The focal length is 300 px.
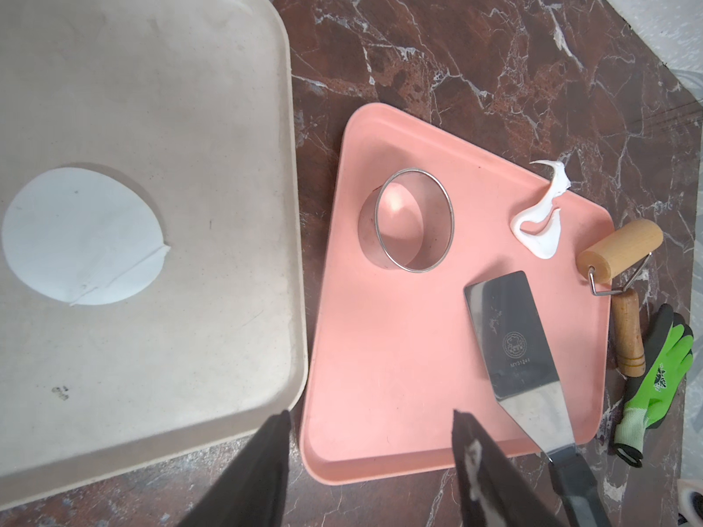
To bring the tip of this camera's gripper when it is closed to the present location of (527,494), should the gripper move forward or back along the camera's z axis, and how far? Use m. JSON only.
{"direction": "back", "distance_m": 0.034}

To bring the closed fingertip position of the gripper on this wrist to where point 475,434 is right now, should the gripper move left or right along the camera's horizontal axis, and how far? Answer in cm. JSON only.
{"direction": "right", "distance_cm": 2.8}

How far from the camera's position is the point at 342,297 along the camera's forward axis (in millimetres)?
225

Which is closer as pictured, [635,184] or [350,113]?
[350,113]

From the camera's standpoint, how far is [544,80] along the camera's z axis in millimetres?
329

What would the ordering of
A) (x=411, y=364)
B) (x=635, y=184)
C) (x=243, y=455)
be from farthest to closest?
(x=635, y=184)
(x=411, y=364)
(x=243, y=455)

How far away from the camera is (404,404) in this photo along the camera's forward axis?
0.810 feet

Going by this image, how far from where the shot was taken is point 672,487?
0.455 m

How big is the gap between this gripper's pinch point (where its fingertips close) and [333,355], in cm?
12.9

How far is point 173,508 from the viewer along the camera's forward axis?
186mm

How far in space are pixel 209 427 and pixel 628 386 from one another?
0.527m

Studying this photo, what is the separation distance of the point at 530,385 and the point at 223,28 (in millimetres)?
342

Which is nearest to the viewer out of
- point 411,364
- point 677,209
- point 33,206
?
point 33,206

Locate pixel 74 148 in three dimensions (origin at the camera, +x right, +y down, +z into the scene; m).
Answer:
(-0.147, -0.058, 0.167)

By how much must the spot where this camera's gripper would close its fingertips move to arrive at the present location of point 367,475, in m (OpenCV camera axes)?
(0.007, 0.100, 0.128)

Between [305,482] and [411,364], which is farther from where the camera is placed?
[411,364]

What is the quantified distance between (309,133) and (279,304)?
11.8 centimetres

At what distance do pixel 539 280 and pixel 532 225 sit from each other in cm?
5.9

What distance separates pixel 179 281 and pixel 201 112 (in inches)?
3.89

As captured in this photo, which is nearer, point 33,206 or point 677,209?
point 33,206

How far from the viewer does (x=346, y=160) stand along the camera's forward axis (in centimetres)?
22.6

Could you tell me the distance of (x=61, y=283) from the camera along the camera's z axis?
6.45 inches

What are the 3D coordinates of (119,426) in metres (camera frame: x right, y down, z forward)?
(-0.129, 0.085, 0.174)

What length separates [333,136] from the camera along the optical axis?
227 millimetres

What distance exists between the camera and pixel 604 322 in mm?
357

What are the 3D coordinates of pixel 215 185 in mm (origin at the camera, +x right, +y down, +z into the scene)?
(-85, -46, 192)

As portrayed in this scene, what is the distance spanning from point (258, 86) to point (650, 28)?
0.643 m
